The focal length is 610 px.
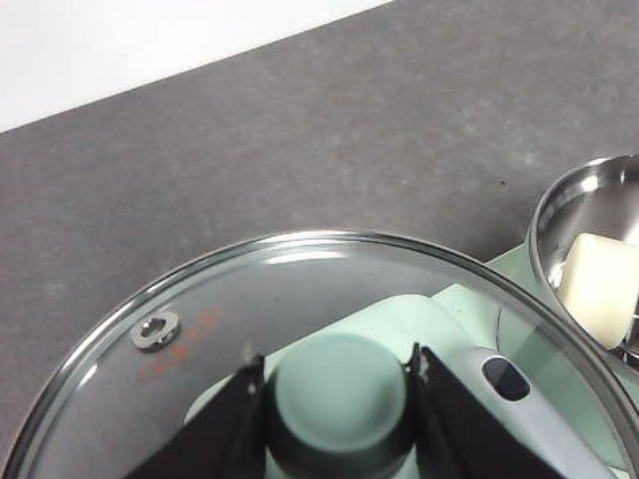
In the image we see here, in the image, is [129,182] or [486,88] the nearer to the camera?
[129,182]

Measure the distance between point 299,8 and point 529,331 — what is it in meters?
0.546

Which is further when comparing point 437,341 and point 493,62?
point 493,62

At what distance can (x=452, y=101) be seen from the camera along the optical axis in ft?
1.934

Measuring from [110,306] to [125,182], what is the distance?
0.414ft

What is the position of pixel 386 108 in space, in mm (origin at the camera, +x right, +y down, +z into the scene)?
(65, -127, 586)

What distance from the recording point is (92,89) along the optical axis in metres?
0.594

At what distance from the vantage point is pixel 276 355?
0.557ft

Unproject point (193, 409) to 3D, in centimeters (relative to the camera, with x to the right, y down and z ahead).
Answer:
(-3.6, 4.8, 17.6)

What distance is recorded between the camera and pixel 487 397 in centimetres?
18.5

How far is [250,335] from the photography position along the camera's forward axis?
190 millimetres

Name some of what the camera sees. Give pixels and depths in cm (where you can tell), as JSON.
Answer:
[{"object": "smooth bun", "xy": [602, 285], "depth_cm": 32.3}, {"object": "glass lid", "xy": [167, 347]}]

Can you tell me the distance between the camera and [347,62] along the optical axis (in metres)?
0.632

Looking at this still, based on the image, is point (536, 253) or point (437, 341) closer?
point (437, 341)

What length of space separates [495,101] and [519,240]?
169mm

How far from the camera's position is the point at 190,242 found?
49.3cm

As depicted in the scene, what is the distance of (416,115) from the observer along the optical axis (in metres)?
0.579
